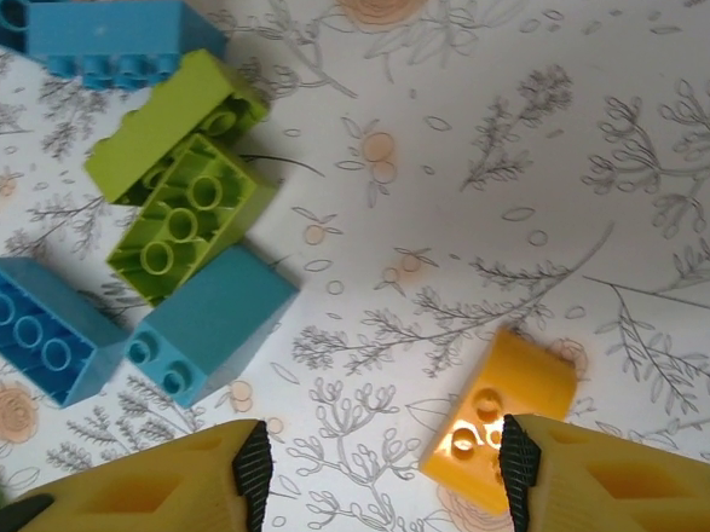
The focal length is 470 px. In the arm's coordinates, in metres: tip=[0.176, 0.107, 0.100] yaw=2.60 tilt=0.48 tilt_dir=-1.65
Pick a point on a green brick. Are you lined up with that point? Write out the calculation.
Green brick: pixel (211, 196)
Going straight down, the gripper lands at: (434, 348)
Offset right in the image ≈ -0.082 m
Offset up in the image ≈ 0.059 m
Image right, in the arm's axes = (cos(yaw), sin(yaw)) = (cos(2.60), sin(2.60)) = (-0.857, 0.516)
Image up, in the arm's axes = (-sin(yaw), cos(yaw)) = (-0.516, -0.857)
Move = offset right · image right + offset up · image up = -0.082 · (-0.857, 0.516) + 0.059 · (-0.516, -0.857) = (0.040, -0.093) m
New position = tip + move = (0.176, 0.107) + (0.040, -0.093) = (0.216, 0.014) m
Length of the move = √(0.040² + (-0.093)²) = 0.101 m
Lined up (within 0.02 m)? 0.101 ≥ 0.02, so no
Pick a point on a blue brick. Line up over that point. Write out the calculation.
Blue brick: pixel (46, 329)
Going straight down, the gripper lands at: (434, 348)
Offset right in the image ≈ -0.156 m
Offset up in the image ≈ 0.008 m
Image right, in the arm's axes = (cos(yaw), sin(yaw)) = (cos(2.60), sin(2.60)) = (-0.857, 0.516)
Image up, in the arm's axes = (-sin(yaw), cos(yaw)) = (-0.516, -0.857)
Move = offset right · image right + offset up · image up = -0.156 · (-0.857, 0.516) + 0.008 · (-0.516, -0.857) = (0.130, -0.087) m
New position = tip + move = (0.176, 0.107) + (0.130, -0.087) = (0.306, 0.020) m
Length of the move = √(0.130² + (-0.087)²) = 0.156 m
Lined up already (within 0.02 m)? 0.156 ≥ 0.02, so no
